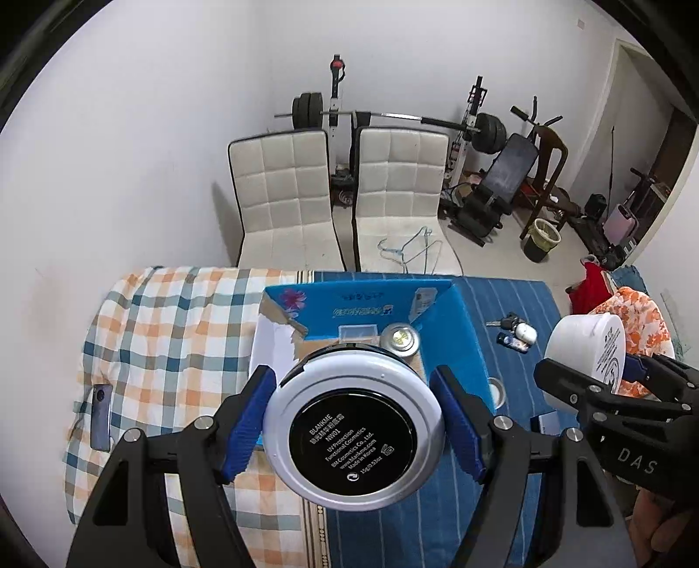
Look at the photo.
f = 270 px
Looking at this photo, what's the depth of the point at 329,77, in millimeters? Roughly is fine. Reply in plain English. I'd estimate 1465 mm.
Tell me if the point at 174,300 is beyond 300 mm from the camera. yes
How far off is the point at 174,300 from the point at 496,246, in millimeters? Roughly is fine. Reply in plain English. Close to 1966 mm.
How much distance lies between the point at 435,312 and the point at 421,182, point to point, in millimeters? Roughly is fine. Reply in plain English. Around 814 mm.
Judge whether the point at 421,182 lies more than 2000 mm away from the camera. no
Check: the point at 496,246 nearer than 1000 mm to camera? no
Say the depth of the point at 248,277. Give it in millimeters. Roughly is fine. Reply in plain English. Around 568 mm.
